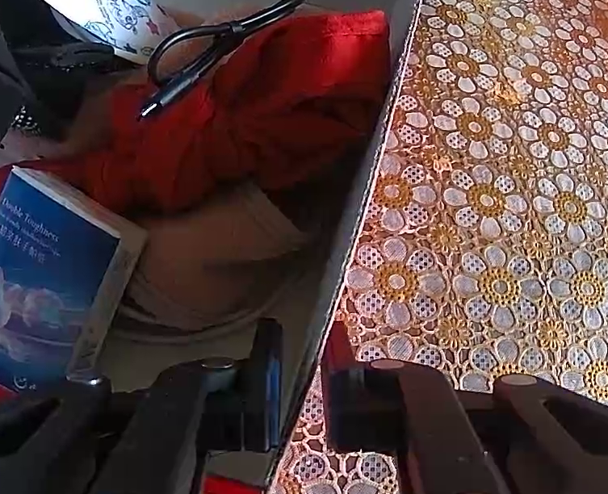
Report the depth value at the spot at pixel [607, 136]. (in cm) 32.9 centimeters
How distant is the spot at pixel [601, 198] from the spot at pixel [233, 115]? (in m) 0.218 meters
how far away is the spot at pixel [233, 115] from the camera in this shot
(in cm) 19.7 centimeters
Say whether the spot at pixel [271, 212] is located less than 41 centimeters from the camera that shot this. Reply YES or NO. YES
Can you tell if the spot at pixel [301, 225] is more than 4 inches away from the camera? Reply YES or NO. YES
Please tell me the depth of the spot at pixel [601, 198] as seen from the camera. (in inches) 12.1 inches
